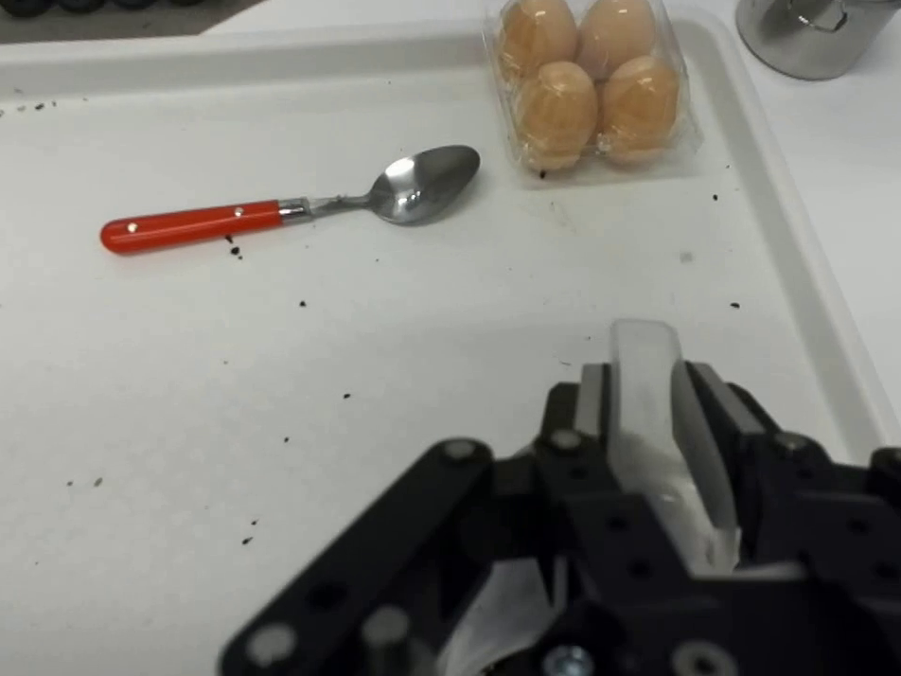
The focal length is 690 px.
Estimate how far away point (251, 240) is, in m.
0.361
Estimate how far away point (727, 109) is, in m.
0.423
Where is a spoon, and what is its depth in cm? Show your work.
Pixel: (423, 184)
Edges: (122, 255), (475, 175)
Span in the image = √((475 - 122)² + (255 - 175)²) = 362 px
Real span ≈ 18.2 cm
Depth = focal length · real span / span in the image = 690 · 18.2 / 362 = 34.7 cm
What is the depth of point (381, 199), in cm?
37.2
